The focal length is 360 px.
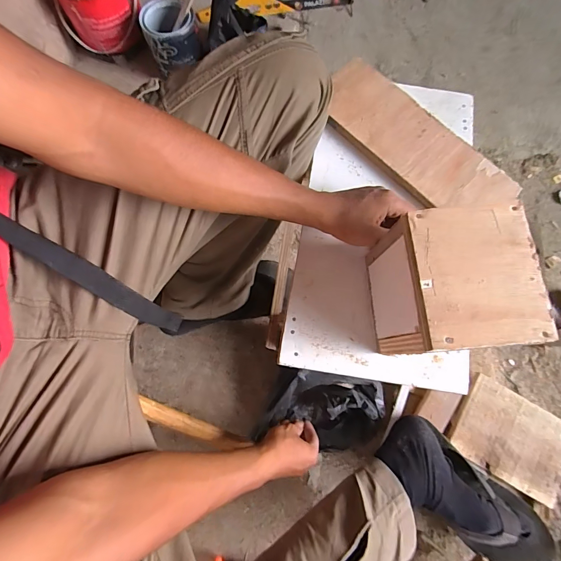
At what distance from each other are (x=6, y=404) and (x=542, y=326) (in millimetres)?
473

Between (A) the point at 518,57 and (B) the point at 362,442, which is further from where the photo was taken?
(A) the point at 518,57

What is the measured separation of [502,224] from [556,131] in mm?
674

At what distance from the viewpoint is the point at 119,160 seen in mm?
285

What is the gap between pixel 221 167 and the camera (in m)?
0.326

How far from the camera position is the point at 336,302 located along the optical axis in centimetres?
46.0

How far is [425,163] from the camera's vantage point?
1.557 ft

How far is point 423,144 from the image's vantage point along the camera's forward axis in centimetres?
48.3

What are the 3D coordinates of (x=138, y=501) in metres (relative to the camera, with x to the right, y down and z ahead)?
(-0.124, 0.192, 0.327)

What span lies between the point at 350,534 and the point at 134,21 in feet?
3.215

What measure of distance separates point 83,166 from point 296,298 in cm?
27.0

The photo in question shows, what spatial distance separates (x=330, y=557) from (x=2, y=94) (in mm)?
525

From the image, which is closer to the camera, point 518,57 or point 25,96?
point 25,96

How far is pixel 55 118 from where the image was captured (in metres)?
0.237

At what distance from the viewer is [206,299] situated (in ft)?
1.930

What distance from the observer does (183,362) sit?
2.286 ft

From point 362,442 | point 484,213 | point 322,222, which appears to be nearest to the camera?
point 484,213

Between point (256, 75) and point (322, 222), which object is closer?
point (256, 75)

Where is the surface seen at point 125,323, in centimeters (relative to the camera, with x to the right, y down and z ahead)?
(-16.4, 4.5, 38.9)

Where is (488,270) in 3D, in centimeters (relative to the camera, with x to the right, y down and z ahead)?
(17.4, -0.9, 30.4)

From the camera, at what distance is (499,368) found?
2.281 ft

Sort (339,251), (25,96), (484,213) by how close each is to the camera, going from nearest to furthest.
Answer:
(25,96), (484,213), (339,251)

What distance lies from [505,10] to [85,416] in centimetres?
116.8
